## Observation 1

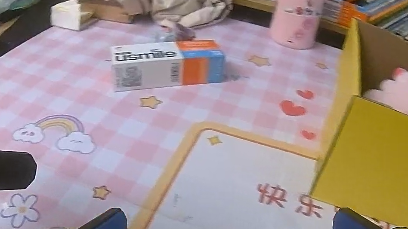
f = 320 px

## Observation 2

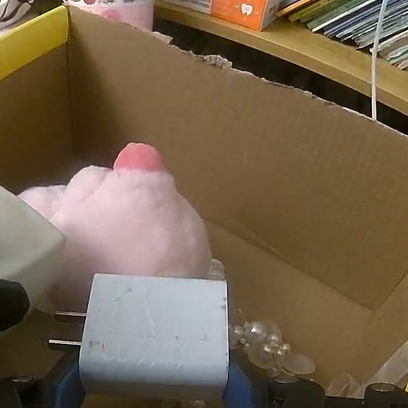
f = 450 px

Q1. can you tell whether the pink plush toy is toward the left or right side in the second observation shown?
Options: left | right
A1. left

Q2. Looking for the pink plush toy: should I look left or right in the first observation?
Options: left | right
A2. right

